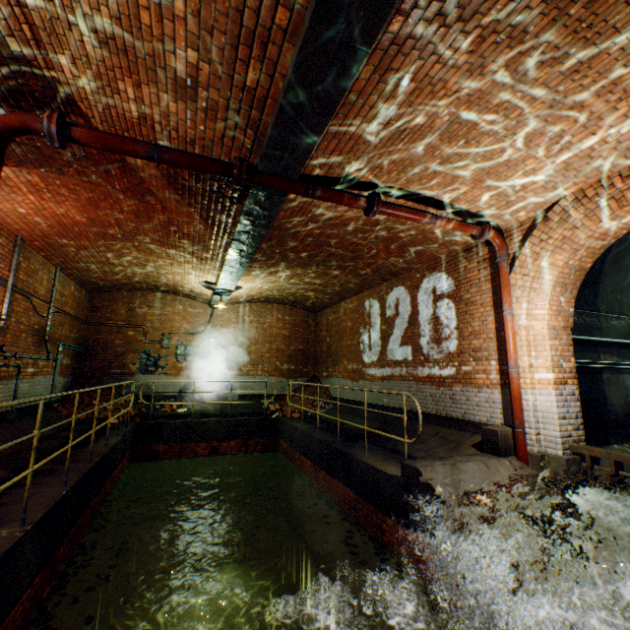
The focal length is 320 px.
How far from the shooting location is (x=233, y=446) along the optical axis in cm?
1093

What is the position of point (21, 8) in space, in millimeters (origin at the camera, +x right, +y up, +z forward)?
(-2603, 2717, 2791)

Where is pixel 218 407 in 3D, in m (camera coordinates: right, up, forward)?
(-3.84, -3.64, 12.46)

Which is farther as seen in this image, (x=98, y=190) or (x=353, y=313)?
(x=353, y=313)

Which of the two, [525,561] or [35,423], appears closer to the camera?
[525,561]

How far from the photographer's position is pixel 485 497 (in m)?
4.24

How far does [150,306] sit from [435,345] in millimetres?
10885

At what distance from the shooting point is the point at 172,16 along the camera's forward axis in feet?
9.04

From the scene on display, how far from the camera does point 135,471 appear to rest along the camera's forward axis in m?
9.77

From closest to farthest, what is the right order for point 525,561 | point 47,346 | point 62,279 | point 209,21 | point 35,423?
point 209,21 → point 525,561 → point 35,423 → point 47,346 → point 62,279

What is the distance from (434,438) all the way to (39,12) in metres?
8.34

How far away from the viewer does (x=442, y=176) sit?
16.8ft

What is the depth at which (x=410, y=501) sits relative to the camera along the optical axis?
466 cm

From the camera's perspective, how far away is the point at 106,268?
382 inches

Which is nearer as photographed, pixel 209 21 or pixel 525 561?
pixel 209 21

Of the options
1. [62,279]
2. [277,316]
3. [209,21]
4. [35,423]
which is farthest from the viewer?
[277,316]

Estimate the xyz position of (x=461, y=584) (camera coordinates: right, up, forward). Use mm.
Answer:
(1788, -3294, 3854)

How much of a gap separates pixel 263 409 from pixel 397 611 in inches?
339

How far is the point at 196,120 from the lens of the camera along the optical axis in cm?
384

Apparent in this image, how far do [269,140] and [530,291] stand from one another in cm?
503

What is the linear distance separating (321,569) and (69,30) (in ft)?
33.2

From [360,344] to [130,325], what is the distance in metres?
8.95

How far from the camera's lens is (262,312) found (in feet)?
47.2
